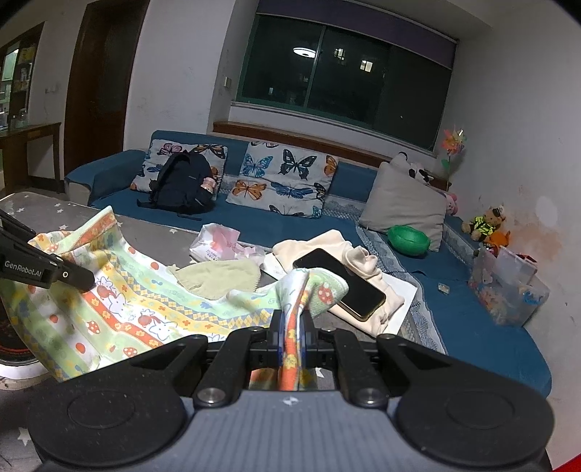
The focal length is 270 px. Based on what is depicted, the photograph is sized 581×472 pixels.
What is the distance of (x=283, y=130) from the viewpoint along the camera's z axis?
7.074 feet

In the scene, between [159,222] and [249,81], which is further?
[249,81]

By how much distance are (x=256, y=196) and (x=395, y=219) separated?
897 mm

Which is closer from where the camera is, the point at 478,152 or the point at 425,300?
the point at 425,300

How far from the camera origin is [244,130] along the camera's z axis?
198.6 centimetres

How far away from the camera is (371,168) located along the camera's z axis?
1947 mm

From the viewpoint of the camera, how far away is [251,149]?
168.4 cm

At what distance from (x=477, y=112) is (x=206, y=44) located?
2.184m

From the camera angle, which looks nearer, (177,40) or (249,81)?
(177,40)

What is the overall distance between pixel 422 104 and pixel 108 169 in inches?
107.52

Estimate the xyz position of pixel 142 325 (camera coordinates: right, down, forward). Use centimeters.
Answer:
(-12.4, 6.2, 19.4)

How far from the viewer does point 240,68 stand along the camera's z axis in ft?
6.745

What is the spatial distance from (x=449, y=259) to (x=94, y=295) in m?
1.745

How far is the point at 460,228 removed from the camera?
156.8 cm

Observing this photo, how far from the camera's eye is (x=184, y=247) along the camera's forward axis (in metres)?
0.491

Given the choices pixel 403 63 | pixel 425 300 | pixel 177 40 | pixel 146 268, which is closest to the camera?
pixel 146 268

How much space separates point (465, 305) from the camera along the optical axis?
105.2 centimetres

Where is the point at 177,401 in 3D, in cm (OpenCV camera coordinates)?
(-2.5, 3.3, 4.9)

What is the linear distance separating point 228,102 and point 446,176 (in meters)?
2.055

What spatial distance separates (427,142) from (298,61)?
1.503 metres

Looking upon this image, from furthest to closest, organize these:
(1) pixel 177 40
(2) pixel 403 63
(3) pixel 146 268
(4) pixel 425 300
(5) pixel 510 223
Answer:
(2) pixel 403 63
(1) pixel 177 40
(5) pixel 510 223
(4) pixel 425 300
(3) pixel 146 268

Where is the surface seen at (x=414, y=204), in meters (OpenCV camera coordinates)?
(0.825, -0.306, 1.646)

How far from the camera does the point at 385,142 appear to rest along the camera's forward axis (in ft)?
7.371
